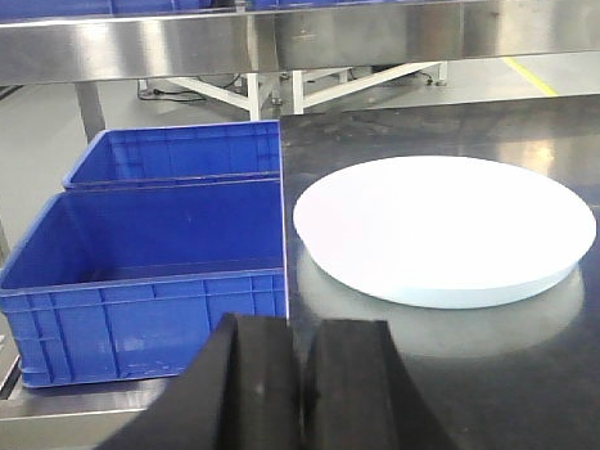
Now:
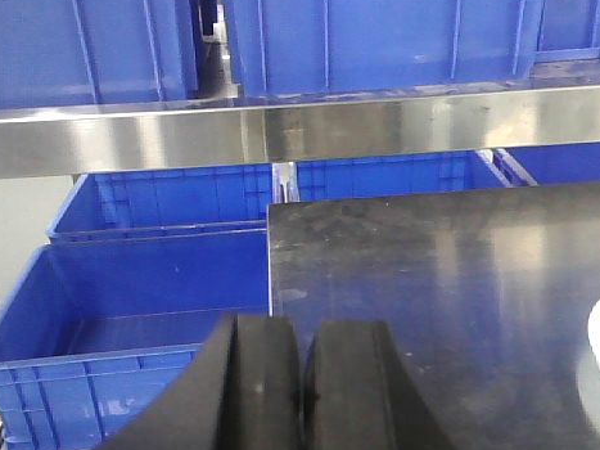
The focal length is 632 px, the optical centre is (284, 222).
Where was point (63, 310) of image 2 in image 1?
[78, 258]
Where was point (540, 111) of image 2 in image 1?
[549, 16]
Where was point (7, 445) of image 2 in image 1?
[23, 376]
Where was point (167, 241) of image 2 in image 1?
[180, 190]
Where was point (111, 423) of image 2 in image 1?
[125, 354]
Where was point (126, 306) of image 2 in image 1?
[140, 256]
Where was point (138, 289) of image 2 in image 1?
[151, 239]
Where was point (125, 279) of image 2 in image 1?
[139, 229]
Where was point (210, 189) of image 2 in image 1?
[222, 150]
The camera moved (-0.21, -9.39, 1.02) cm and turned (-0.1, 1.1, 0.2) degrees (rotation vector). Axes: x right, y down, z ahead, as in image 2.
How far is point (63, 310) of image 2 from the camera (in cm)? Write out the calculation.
In image 1: (78, 258)
Lens distortion: small
With the camera's turn undone = (78, 258) rotated by (0.1, -1.1, -0.2) degrees = (65, 258)
Parallax in y = 258 - 310 = -52 px
Pixels from centre = 258 - 222 = 36 px
Depth = (focal length * move down - pixels from centre * move ahead) / parallax = (632 * (-9.39) - 36 * 1.02) / (-52) = (-5934.48 - 36.72) / (-52) = -5971.2 / (-52) = 114.8 cm
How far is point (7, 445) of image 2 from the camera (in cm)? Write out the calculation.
In image 1: (23, 376)
Lens distortion: small
With the camera's turn undone = (23, 376) rotated by (0.1, -1.1, -0.2) degrees = (9, 377)
Parallax in y = 377 - 445 = -68 px
Pixels from centre = 377 - 222 = 155 px
Depth = (focal length * move down - pixels from centre * move ahead) / parallax = (632 * (-9.39) - 155 * 1.02) / (-68) = (-5934.48 - 158.1) / (-68) = -6092.58 / (-68) = 89.6 cm
